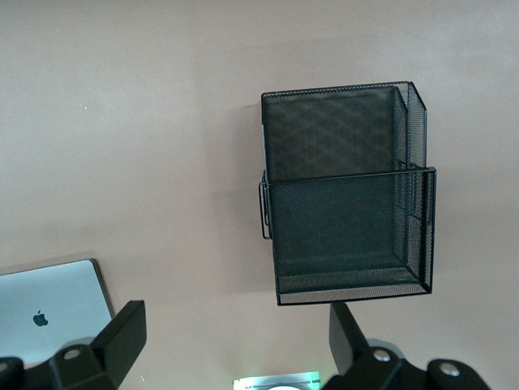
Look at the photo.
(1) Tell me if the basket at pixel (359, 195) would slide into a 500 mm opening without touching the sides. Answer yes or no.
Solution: yes
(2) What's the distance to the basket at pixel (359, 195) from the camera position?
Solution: 609 mm or so.
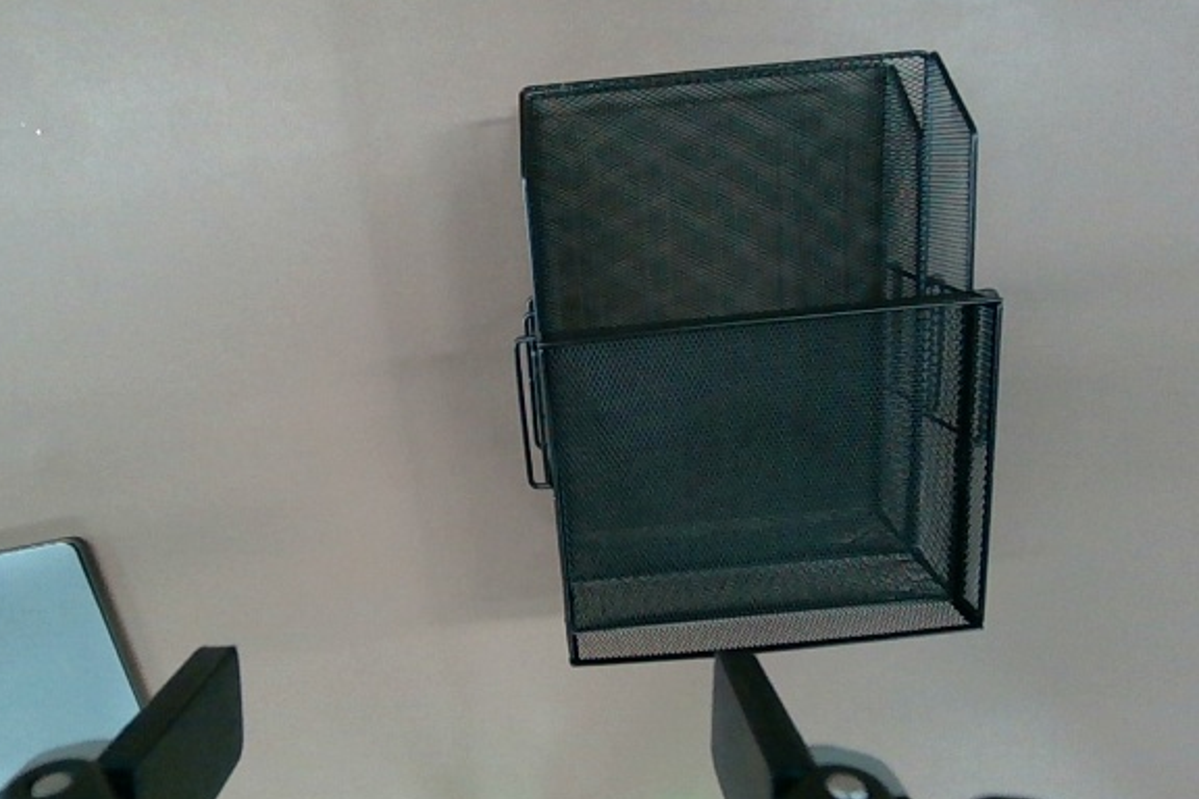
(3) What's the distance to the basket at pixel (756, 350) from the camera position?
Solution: 578 mm or so.
